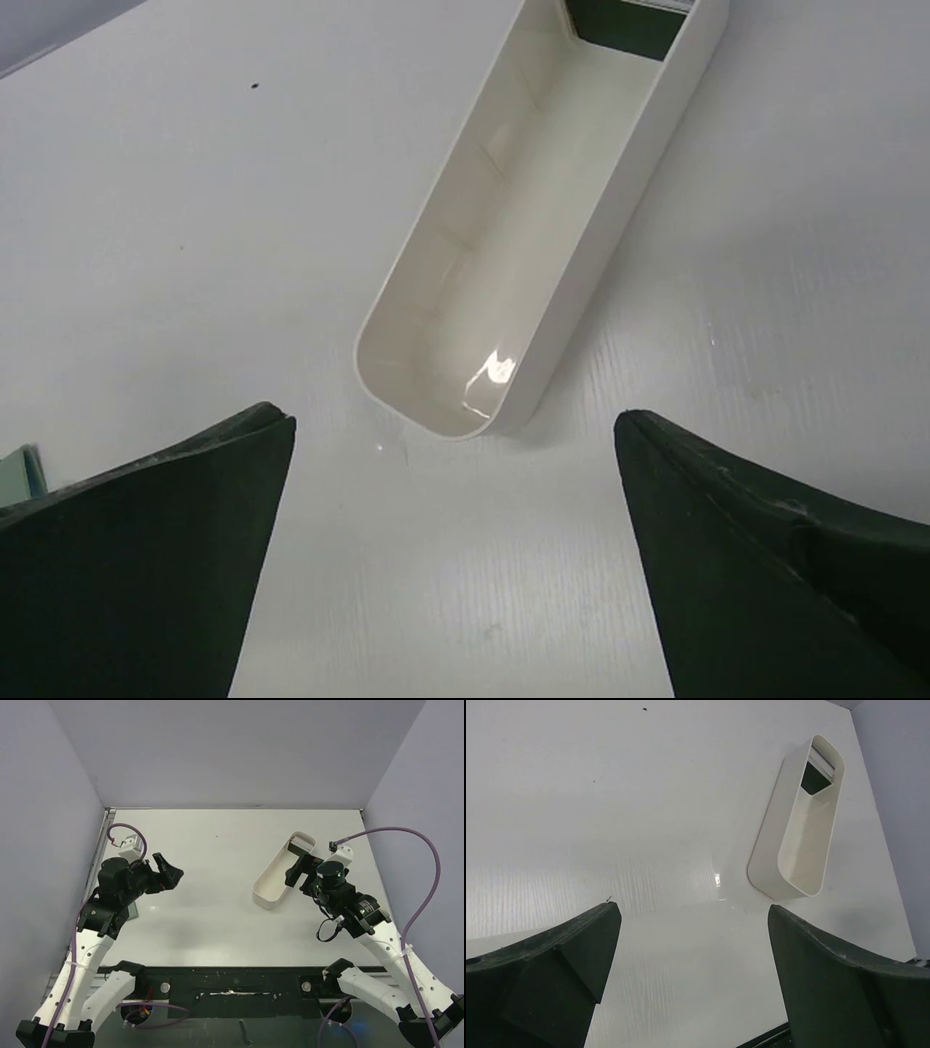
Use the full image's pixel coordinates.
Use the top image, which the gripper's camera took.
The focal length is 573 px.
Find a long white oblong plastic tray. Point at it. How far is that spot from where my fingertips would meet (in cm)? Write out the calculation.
Where the fingertips would meet: at (451, 416), depth ≈ 14.9 cm
Long white oblong plastic tray: at (589, 291), depth ≈ 36.0 cm
Ahead = object depth − fingertip depth = 36.0 − 14.9 = 21.1 cm
Right of the fingertips ≈ 8.3 cm
Down from the fingertips ≈ -5.2 cm
Total distance = √(ahead² + right² + down²) = √(21.1² + 8.3² + (-5.2)²) = 23.3 cm
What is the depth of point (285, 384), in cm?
45.9
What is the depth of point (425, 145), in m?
0.440
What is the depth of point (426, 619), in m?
0.388
